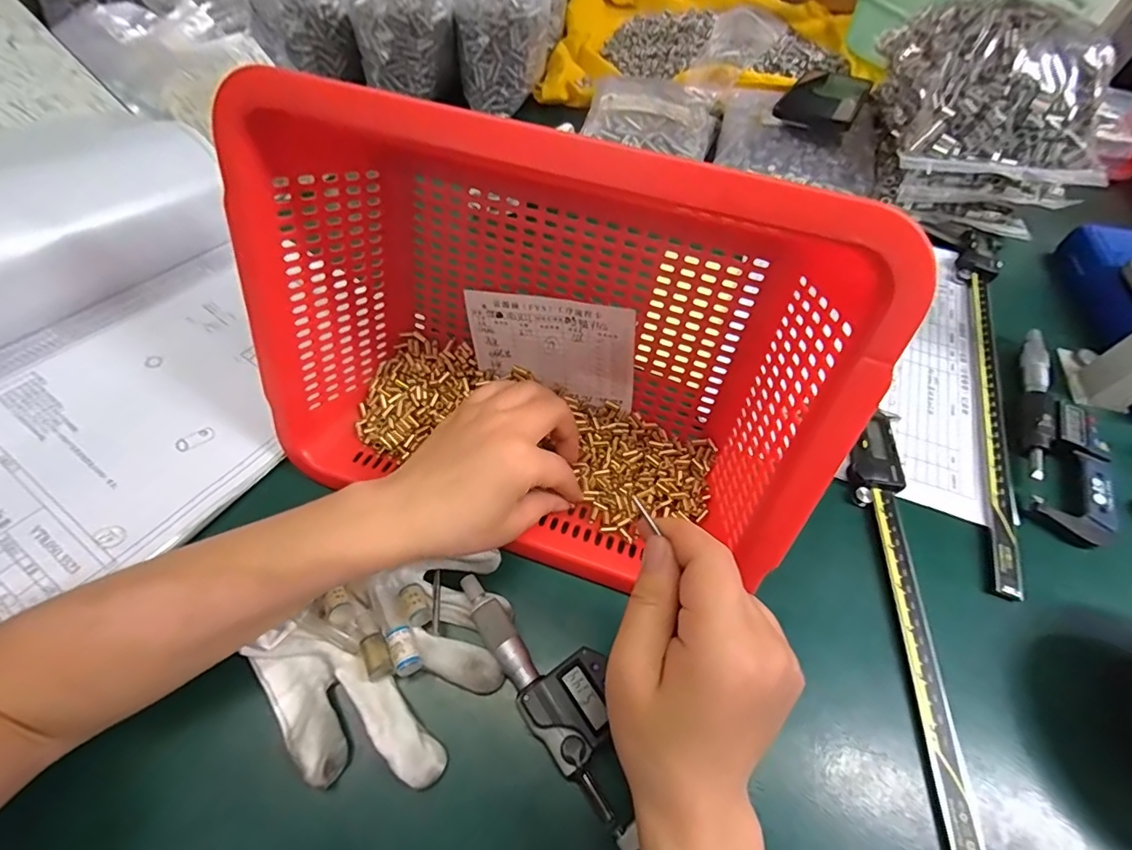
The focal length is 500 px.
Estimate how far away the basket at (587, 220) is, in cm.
29.5
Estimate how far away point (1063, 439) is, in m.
0.359
